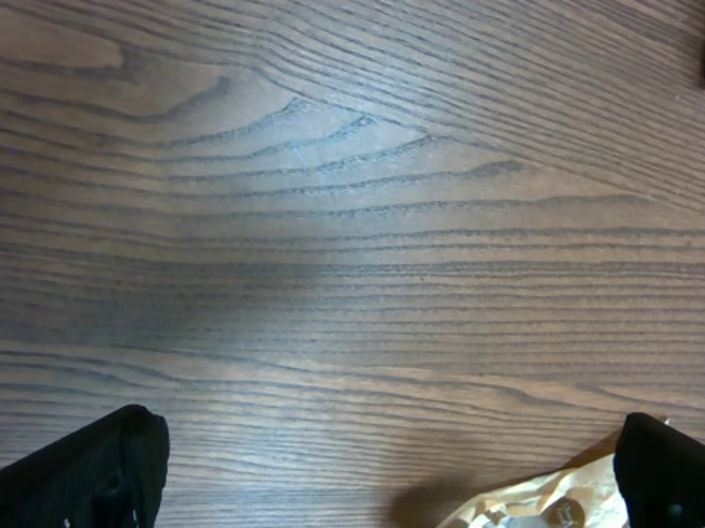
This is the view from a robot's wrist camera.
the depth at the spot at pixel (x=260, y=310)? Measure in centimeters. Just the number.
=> 22.5
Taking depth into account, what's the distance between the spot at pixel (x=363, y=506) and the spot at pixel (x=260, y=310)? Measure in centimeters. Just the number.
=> 13.2
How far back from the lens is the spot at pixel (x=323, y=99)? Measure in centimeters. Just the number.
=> 21.0
